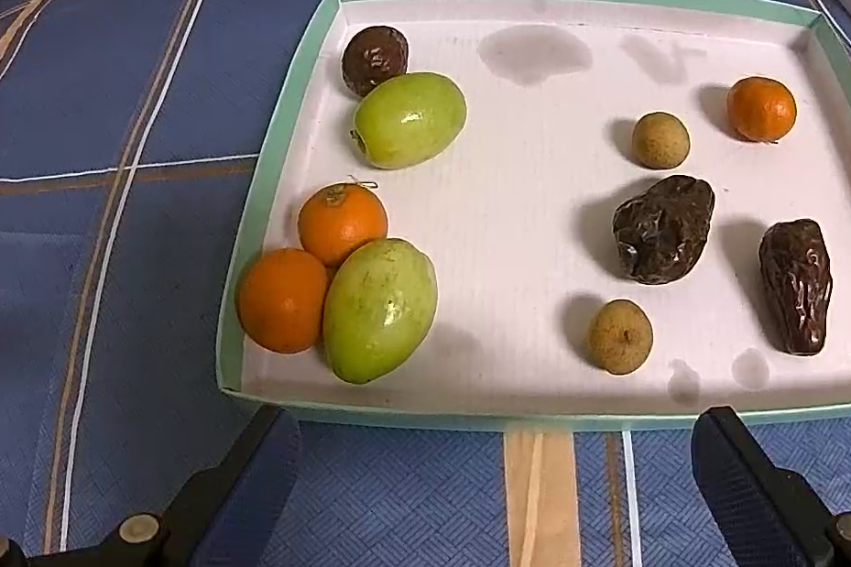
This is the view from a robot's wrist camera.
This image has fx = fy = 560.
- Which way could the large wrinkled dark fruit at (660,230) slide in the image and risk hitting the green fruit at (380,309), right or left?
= left
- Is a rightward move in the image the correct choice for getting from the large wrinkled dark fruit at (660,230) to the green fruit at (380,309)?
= no
